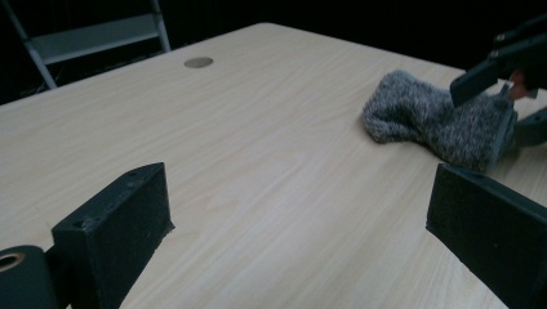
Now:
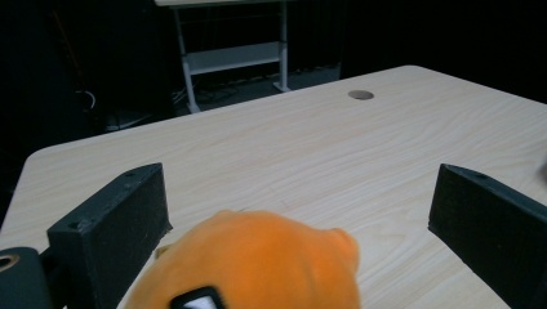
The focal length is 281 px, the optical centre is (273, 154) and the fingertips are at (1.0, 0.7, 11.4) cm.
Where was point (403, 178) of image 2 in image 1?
[217, 155]
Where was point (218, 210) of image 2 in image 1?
out of view
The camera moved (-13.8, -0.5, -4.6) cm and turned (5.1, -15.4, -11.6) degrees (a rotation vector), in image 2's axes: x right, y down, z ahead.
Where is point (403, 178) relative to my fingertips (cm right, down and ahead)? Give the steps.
In image 1: (217, 155)
Lens distortion: small
Corrected for the turn = (217, 155) rotated by (-5.1, 15.4, 11.6) degrees = (291, 176)
Shift in x = 291 - 403 = -112 px
Pixels from centre = 291 - 273 = 18 px
Depth = (focal length × move right - pixels from centre × move ahead) / shift = (281 × (-13.8) - 18 × (-4.6)) / (-112) = (-3877.8 - (-82.8)) / (-112) = -3795 / (-112) = 33.9 cm
Right of the camera = (x - centre x) × depth / focal length = (403 - 273) × 33.9 / 281 = 15.7 cm
Down from the camera = (y - centre y) × depth / focal length = (178 - 154) × 33.9 / 281 = 2.9 cm
Offset = (right, down, depth) - fingertips = (15.7, 2.9, 33.9) - (1.0, 0.7, 11.4) = (14.7, 2.2, 22.5) cm
Between the fingers? no
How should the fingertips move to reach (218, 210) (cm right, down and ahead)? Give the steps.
In image 1: out of view, so can't triangulate
Estimated depth ≈ 30.4 cm
Right of the camera = (x - centre x) × depth / focal length = (218 - 273) × 30.4 / 281 = -6.0 cm
Down from the camera = (y - centre y) × depth / focal length = (210 - 154) × 30.4 / 281 = 6.1 cm
Offset = (right, down, depth) - fingertips = (-6.0, 6.1, 30.4) - (1.0, 0.7, 11.4) = (-7.0, 5.4, 19.0) cm
Between the fingers? no
